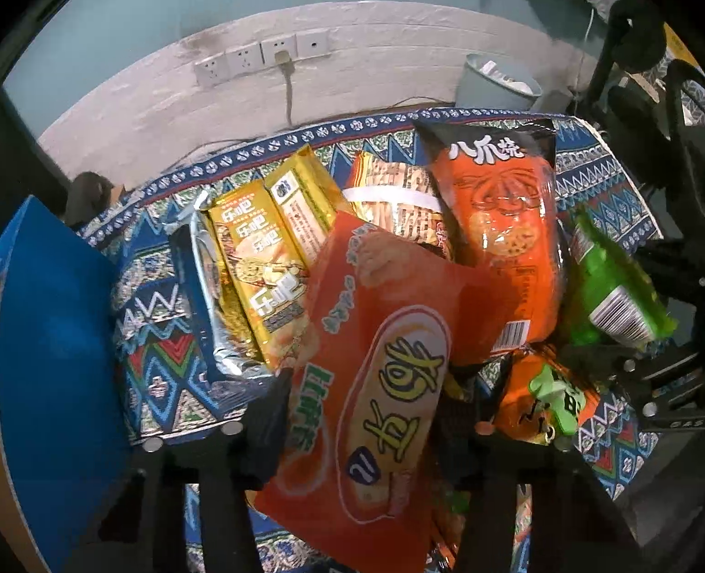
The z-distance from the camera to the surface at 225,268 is 15.9 cm.
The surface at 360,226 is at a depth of 10.2 cm.
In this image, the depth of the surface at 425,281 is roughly 8.3 cm.
